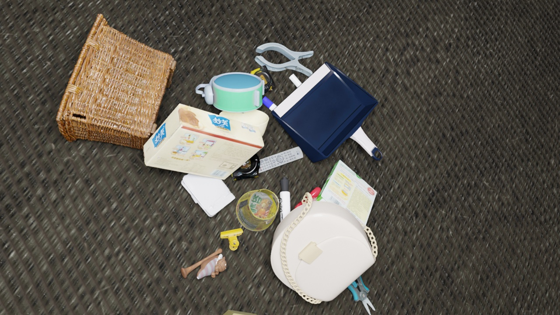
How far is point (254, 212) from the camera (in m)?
0.87
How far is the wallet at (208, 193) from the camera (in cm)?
94.2
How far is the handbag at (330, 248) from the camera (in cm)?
90.2
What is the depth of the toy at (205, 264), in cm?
89.1
